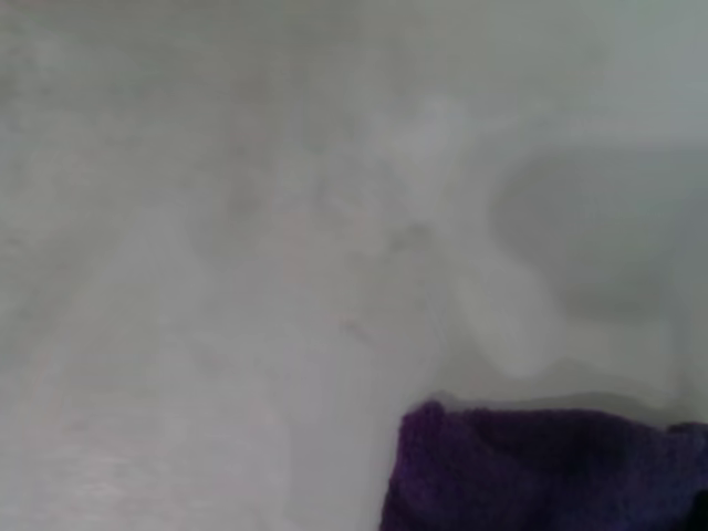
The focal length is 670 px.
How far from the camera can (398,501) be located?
196mm

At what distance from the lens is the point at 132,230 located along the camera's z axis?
19.5 centimetres

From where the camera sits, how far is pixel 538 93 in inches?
8.25

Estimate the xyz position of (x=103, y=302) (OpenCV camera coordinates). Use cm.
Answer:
(-7.4, 1.0, 19.3)

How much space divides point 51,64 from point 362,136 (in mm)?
93

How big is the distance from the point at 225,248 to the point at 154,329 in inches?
1.21

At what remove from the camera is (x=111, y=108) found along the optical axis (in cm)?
19.7

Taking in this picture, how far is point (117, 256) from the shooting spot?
0.638ft

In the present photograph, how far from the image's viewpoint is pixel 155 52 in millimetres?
199

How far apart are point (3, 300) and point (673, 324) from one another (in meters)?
0.197

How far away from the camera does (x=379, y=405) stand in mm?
197

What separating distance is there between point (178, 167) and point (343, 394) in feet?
0.270

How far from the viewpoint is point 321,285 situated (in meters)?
0.199

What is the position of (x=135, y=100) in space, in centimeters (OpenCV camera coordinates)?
(-6.6, -4.9, 19.8)

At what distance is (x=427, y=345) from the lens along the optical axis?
0.200 meters

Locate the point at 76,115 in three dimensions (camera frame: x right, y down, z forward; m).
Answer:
(-0.083, -0.044, 0.196)

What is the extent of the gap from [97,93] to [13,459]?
10.6cm

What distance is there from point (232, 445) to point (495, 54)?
0.464ft
